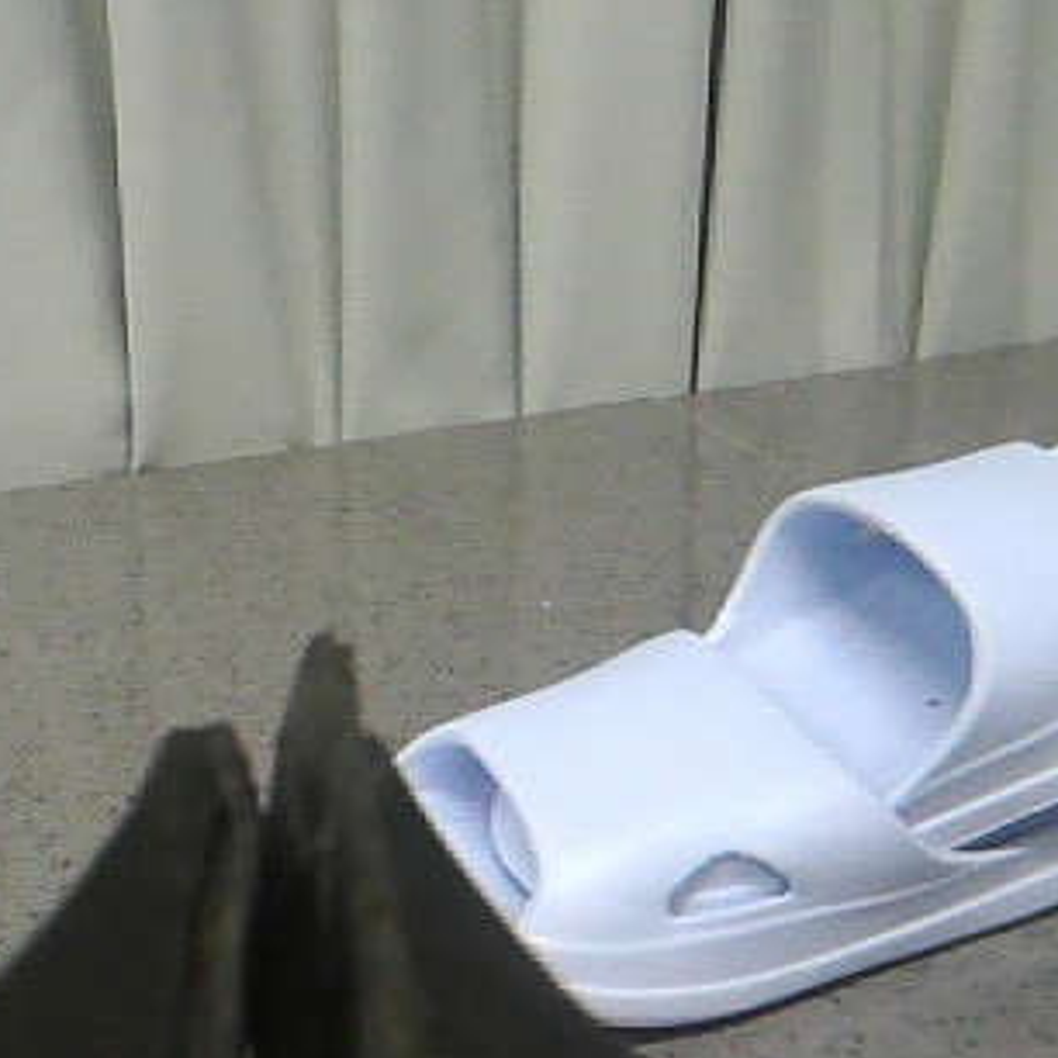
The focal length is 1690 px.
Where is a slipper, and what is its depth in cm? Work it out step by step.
Location: (890, 762)
Endpoints: (794, 499), (941, 942)
Size in the image = sqrt((941 - 794)^2 + (942 - 499)^2) = 467 px
True size ≈ 12.1 cm
Distance = focal length * true size / size in the image = 1690 * 12.1 / 467 = 43.8 cm
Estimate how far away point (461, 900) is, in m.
0.096
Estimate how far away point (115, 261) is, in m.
0.735
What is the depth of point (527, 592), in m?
0.637
